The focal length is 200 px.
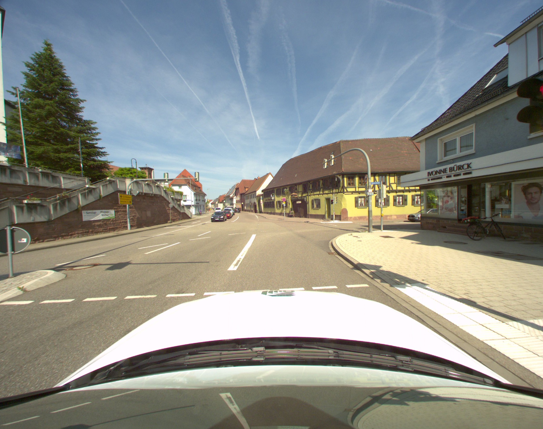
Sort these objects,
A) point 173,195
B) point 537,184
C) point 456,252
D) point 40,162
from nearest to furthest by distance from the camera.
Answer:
point 456,252 → point 537,184 → point 40,162 → point 173,195

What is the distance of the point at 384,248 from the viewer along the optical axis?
7687 mm

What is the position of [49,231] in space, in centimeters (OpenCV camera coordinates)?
(-1476, 116, 1329)

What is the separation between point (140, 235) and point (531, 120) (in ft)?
66.5

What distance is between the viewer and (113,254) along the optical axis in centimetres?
789

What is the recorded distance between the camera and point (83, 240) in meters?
13.8

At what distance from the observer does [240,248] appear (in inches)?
358

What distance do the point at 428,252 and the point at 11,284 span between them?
10958 mm

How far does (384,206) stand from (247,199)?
159 feet

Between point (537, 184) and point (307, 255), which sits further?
point (537, 184)

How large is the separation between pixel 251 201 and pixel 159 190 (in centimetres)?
3749

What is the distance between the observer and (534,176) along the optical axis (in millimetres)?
7771

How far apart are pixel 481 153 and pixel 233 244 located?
13.0 meters

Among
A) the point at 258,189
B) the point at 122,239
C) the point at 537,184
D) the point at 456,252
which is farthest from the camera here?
the point at 258,189

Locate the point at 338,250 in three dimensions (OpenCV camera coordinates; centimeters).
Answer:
(232, 137, 750)

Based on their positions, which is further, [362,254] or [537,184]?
[537,184]

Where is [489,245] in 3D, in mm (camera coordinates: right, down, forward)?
(8085, 1200, 7662)

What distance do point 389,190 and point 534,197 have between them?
20.2m

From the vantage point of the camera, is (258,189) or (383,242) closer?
(383,242)

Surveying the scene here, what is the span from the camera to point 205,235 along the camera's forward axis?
48.3 feet

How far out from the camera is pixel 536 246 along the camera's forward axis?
726cm

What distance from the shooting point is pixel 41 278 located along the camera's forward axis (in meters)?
4.57

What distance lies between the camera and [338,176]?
27.7 metres
